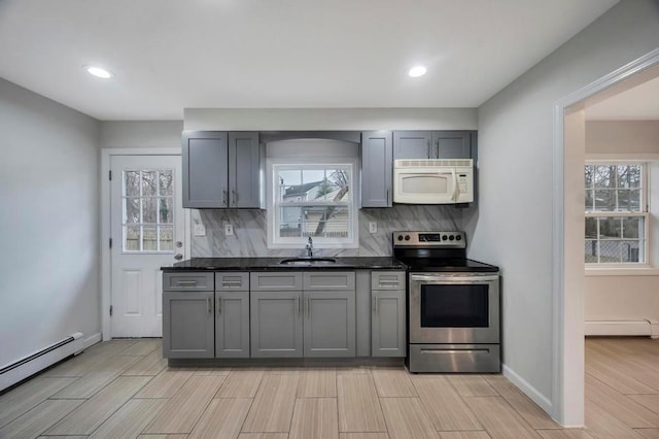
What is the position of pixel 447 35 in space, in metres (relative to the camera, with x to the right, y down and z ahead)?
(0.73, -1.13, 1.81)

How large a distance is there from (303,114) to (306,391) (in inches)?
98.9

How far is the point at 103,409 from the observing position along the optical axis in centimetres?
210

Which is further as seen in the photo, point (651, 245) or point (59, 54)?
point (651, 245)

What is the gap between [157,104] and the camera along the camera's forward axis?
9.46 ft

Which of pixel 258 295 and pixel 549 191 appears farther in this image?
pixel 258 295

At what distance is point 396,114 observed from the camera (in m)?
3.00

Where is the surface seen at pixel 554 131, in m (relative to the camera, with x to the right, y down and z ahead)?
(1.49, -0.58, 1.95)

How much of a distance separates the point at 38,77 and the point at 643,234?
20.2 ft

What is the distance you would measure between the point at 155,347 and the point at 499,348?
3372mm

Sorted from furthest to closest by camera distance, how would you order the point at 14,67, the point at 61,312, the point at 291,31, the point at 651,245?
the point at 651,245, the point at 61,312, the point at 14,67, the point at 291,31

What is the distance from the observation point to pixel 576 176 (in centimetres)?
188

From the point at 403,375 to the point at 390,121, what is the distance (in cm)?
240

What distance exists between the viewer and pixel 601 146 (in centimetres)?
337

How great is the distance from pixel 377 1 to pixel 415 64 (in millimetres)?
735

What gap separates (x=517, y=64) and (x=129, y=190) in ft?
12.9

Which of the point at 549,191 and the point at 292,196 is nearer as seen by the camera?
the point at 549,191

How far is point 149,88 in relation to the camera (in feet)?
8.26

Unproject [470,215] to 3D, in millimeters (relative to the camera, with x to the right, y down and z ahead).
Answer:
(1479, -38, 3090)

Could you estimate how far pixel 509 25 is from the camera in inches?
67.2

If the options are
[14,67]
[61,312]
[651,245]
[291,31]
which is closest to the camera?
[291,31]

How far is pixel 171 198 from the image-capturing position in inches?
131

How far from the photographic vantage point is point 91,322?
3.17 meters
